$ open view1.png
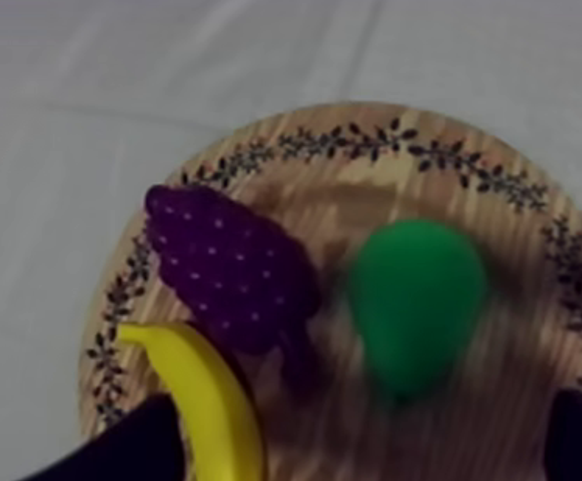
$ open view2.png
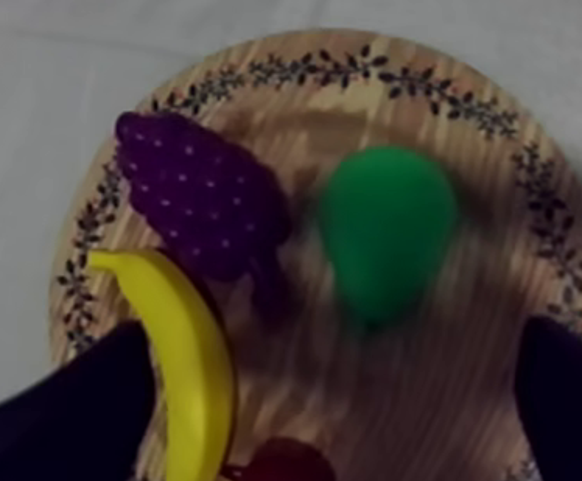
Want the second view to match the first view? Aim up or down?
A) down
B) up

B

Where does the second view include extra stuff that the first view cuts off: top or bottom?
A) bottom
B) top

A

